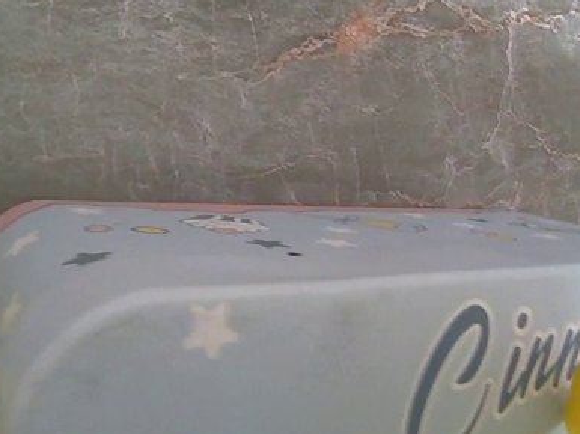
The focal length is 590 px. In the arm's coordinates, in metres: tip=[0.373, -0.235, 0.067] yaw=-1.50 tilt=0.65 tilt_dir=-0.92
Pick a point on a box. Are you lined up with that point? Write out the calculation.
Box: pixel (286, 377)
Spot straight below the gripper: (271, 386)
Offset right in the image ~ -0.012 m (measured in the arm's xy plane; from this camera angle, the point appears right of the landing spot)
Offset up in the image ~ 0.014 m
Image right, in the arm's axes = (cos(yaw), sin(yaw)) = (cos(-1.50), sin(-1.50)) = (0.071, -0.997)
Image up, in the arm's axes = (-sin(yaw), cos(yaw)) = (0.997, 0.071)
Move = offset right * image right + offset up * image up = -0.012 * (0.071, -0.997) + 0.014 * (0.997, 0.071) = (0.013, 0.013) m
Goal = tip + move = (0.373, -0.235) + (0.013, 0.013) = (0.386, -0.222) m
Length of the move = sqrt(0.013**2 + 0.013**2) = 0.018 m
Lined up (within 0.02 m)? 0.018 < 0.02, so yes
